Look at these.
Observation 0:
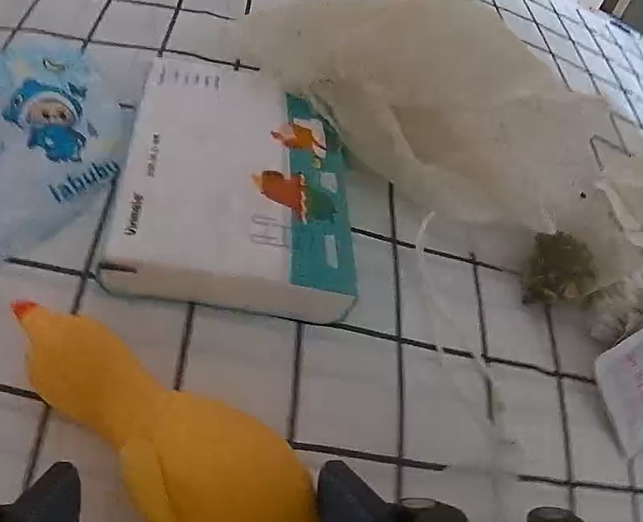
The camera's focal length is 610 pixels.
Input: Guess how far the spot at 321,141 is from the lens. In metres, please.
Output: 0.246 meters
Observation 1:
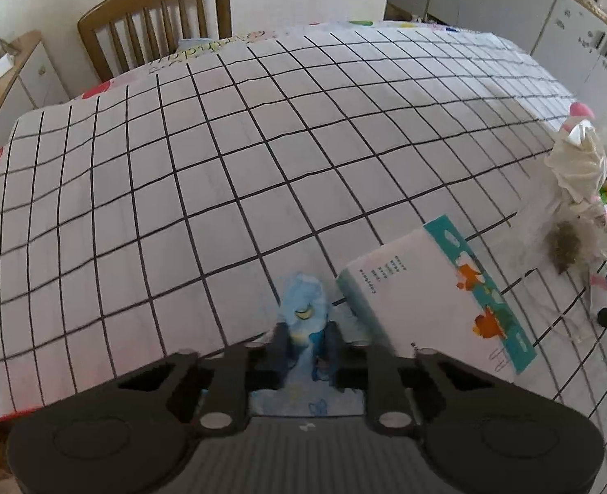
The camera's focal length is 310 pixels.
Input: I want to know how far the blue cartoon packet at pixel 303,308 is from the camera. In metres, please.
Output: 0.146 meters
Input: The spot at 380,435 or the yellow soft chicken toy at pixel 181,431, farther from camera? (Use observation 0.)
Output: the spot at 380,435
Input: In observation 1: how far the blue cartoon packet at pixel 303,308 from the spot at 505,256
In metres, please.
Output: 0.164 meters
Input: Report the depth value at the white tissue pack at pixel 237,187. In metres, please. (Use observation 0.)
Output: 0.214 meters
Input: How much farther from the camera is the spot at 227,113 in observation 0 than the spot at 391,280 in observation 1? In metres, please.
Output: 0.074 meters
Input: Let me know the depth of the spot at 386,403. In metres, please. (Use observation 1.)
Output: 0.063 meters
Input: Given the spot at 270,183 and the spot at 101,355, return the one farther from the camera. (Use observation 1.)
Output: the spot at 270,183
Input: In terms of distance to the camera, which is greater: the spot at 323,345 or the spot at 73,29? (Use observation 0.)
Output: the spot at 73,29
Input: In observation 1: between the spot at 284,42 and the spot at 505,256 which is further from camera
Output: the spot at 284,42
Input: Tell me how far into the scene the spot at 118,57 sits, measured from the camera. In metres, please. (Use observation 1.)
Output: 0.684 meters
